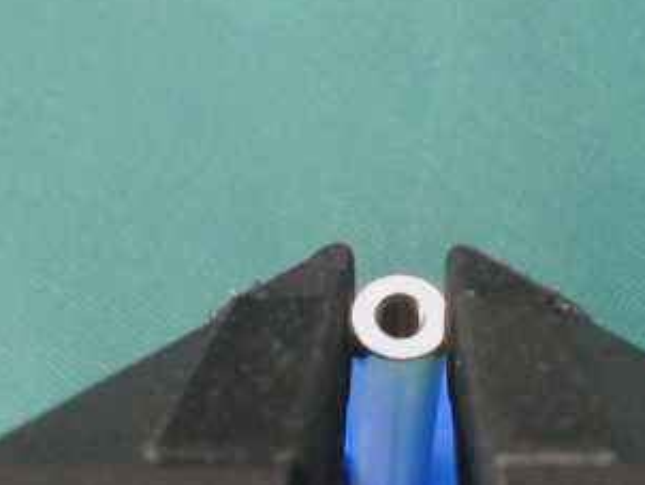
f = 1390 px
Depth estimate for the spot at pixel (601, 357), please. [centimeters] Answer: 11.6 cm
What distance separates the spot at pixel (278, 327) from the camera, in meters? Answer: 0.126 m
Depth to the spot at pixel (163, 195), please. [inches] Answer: 11.1 in
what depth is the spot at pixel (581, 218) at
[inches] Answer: 10.7 in
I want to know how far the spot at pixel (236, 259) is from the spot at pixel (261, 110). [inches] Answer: 1.4 in
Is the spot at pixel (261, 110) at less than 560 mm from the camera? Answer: Yes
